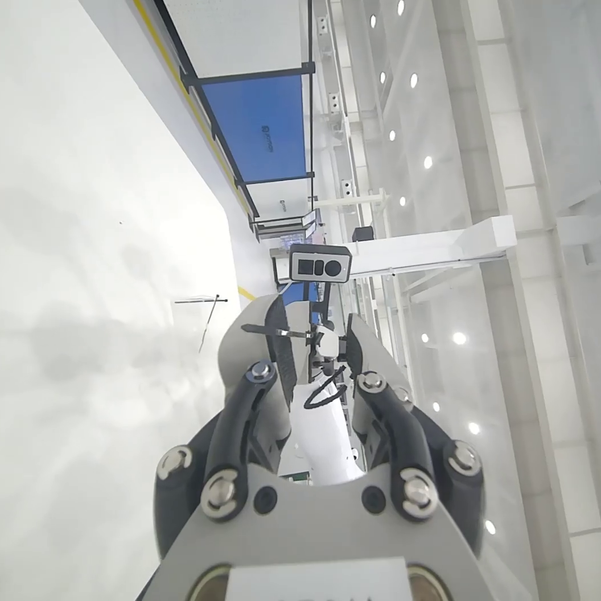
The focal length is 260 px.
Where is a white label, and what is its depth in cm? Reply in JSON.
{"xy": [362, 579], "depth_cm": 4.6}
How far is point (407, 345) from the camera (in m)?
4.641
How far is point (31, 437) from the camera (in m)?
0.160
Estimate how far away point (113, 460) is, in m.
0.223
